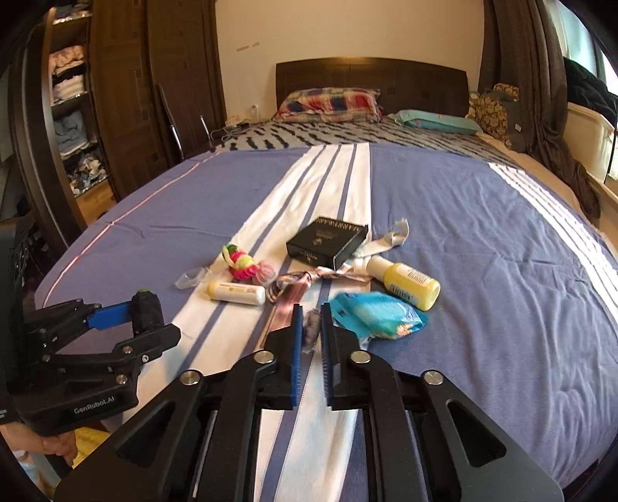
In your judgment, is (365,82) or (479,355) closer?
(479,355)

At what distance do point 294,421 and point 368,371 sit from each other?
0.11 meters

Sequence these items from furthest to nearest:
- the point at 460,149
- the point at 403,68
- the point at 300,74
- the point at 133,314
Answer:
the point at 300,74 → the point at 403,68 → the point at 460,149 → the point at 133,314

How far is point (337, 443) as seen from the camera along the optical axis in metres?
0.12

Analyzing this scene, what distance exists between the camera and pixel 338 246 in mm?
260

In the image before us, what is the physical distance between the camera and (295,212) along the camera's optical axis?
0.39 meters

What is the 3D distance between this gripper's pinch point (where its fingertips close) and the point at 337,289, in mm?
118

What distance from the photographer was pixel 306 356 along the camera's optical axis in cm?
18.1

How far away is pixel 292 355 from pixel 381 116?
1.54 meters

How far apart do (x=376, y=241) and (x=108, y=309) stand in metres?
0.30

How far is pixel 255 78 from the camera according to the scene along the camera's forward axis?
1.55 metres

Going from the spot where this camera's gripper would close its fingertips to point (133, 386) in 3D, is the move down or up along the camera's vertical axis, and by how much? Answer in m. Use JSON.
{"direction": "down", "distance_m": 0.038}

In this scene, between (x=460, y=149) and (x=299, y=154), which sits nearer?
(x=299, y=154)

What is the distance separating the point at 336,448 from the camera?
0.12 metres

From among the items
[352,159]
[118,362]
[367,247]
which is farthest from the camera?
[352,159]

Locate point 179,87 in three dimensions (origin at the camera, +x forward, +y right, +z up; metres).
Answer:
(1.212, -0.924, 1.198)

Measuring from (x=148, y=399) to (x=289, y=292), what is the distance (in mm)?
175

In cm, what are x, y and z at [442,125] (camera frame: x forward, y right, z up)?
(107.2, 78.2, 75.0)

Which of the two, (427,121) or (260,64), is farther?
(260,64)

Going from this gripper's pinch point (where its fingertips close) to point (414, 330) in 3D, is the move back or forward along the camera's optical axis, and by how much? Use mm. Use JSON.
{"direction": "forward", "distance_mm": 50}

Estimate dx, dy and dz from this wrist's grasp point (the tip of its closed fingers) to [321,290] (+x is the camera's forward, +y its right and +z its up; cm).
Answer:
(11.5, 1.3, -0.1)

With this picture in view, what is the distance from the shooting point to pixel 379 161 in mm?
577

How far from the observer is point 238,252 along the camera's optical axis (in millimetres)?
271

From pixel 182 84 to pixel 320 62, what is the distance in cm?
103.7

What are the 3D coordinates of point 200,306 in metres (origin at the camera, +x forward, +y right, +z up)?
(0.238, -0.118, -0.057)

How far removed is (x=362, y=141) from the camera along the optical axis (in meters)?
0.82

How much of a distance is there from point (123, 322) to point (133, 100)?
1.56 m
